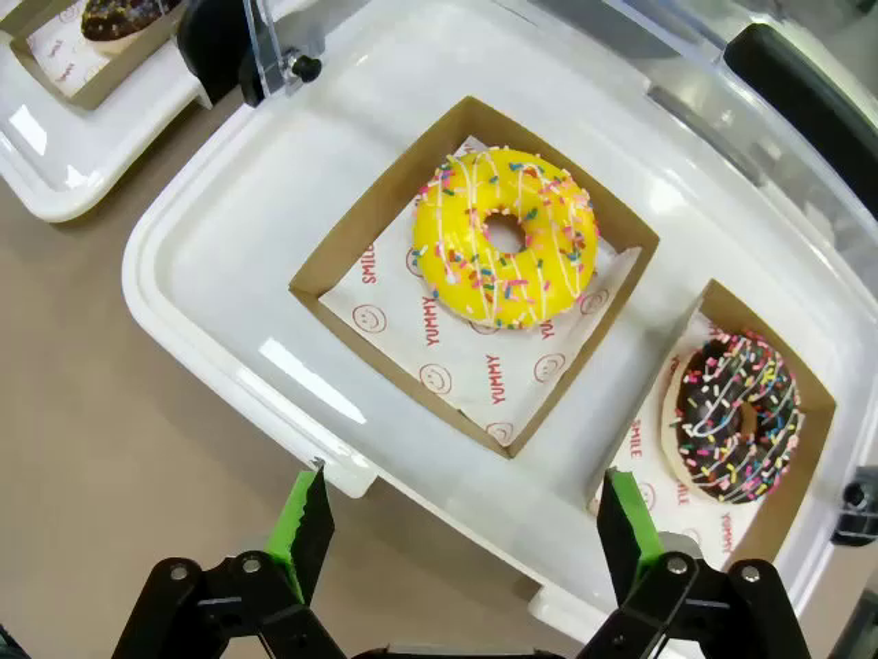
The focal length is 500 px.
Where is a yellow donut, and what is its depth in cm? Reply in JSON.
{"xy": [498, 288], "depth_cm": 22.8}
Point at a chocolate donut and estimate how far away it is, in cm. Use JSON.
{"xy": [733, 418], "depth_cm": 22.3}
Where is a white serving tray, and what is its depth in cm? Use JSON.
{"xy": [214, 253], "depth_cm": 24.1}
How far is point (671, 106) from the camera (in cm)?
28.0
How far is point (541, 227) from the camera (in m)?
0.236
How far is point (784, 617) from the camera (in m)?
0.068
